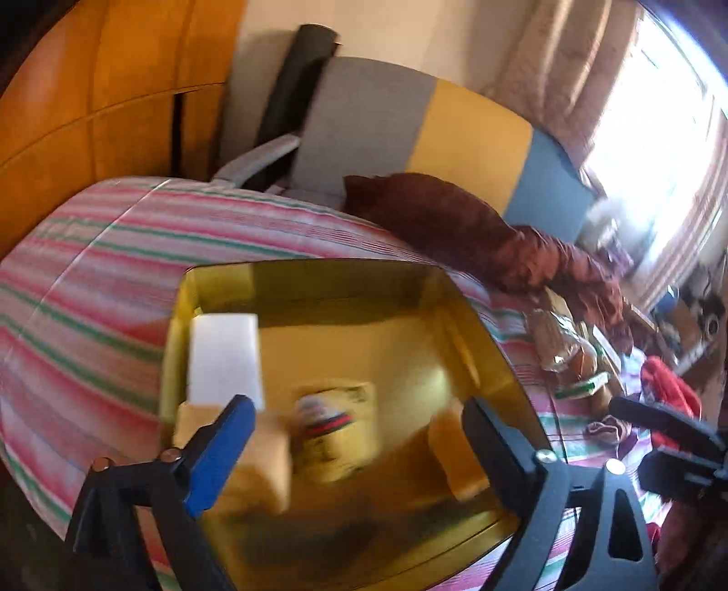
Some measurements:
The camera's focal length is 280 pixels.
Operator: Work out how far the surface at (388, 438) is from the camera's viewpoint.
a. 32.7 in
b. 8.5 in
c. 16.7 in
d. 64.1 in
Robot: b
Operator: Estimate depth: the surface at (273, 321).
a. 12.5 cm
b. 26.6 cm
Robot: b
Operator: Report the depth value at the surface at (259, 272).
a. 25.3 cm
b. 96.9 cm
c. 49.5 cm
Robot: a
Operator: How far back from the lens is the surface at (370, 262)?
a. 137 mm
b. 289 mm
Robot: b
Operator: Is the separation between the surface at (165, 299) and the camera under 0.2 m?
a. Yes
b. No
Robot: b
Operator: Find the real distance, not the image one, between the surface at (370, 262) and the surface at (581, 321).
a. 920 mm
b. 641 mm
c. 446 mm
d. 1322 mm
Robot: c
